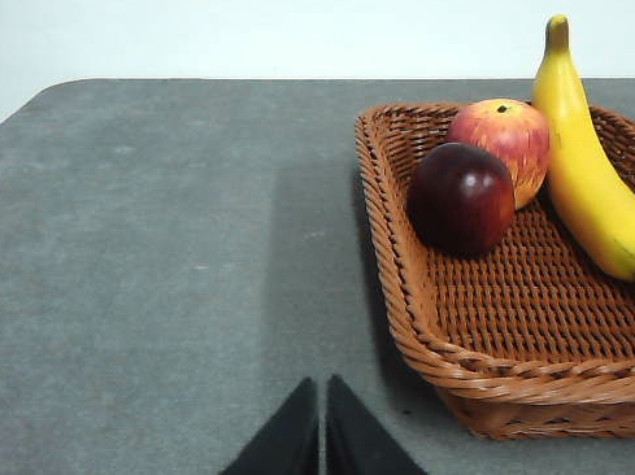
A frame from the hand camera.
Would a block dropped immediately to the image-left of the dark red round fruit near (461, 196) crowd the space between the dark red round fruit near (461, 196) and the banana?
No.

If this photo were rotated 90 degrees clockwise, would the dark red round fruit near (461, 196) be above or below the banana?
Above.

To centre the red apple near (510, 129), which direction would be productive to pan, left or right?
Right.

